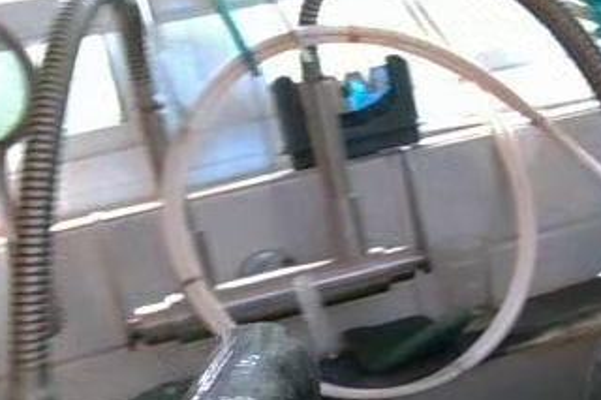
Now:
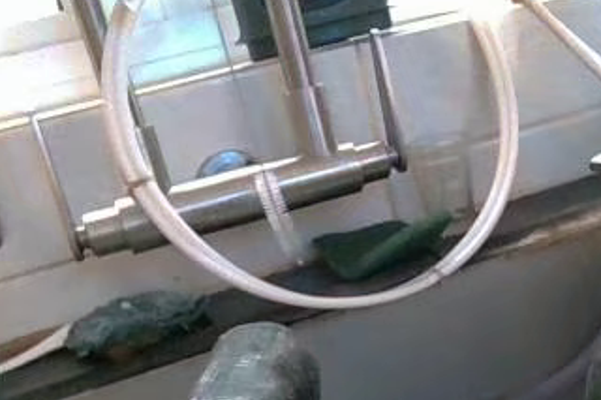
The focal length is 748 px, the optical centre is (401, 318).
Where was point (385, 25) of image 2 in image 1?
[415, 139]
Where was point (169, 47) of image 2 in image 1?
[219, 154]
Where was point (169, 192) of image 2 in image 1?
[216, 289]
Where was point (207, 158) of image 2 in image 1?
[249, 256]
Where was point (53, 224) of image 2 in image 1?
[108, 315]
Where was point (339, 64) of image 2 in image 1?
[372, 174]
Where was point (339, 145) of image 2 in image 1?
[370, 248]
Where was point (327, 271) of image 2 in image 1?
[356, 363]
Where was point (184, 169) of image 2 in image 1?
[229, 266]
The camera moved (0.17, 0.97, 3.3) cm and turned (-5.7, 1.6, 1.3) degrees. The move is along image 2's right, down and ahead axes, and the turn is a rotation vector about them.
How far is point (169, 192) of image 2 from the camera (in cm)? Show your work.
In image 1: (216, 289)
Lens distortion: small
Corrected for the turn = (216, 289) rotated by (5.7, -1.6, -1.3) degrees = (190, 218)
Disparity in y = 218 - 192 = 26 px
Pixels from centre = 218 - 318 = -100 px
Depth = (focal length · move down - pixels from centre · move ahead) / disparity = (748 · 0.97 - (-100) · 3.3) / 26 = (725.56 - (-330)) / 26 = 1055.56 / 26 = 40.6 cm
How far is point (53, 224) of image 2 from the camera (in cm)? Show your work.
In image 1: (108, 315)
Lens distortion: small
Corrected for the turn = (108, 315) rotated by (5.7, -1.6, -1.3) degrees = (81, 247)
Disparity in x = 81 - 53 = 28 px
Pixels from centre = 81 - 401 = -320 px
Depth = (focal length · move right - pixels from centre · move ahead) / disparity = (748 · 0.17 - (-320) · 3.3) / 28 = (127.16 - (-1056)) / 28 = 1183.16 / 28 = 42.3 cm
